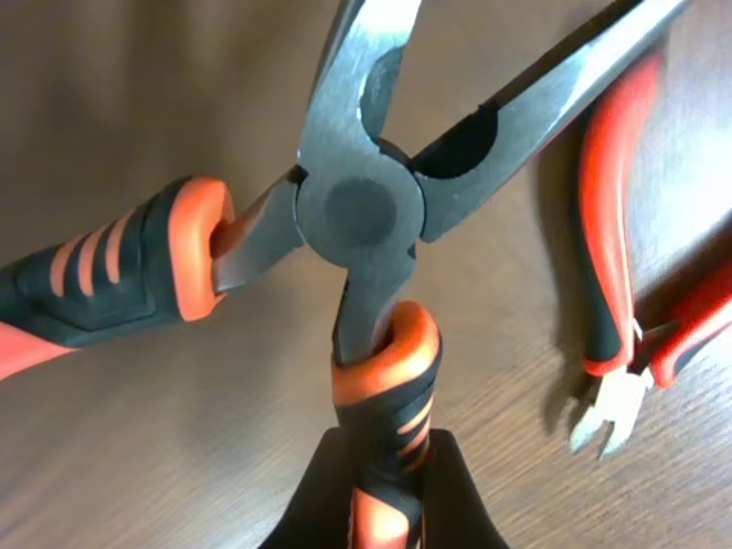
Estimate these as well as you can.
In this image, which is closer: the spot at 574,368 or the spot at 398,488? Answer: spot at 398,488
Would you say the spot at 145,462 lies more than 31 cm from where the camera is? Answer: No
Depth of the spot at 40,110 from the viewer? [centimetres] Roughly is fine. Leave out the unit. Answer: 13
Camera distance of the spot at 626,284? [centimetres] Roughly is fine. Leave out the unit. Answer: 13
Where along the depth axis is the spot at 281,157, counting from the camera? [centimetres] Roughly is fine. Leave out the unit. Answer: 13
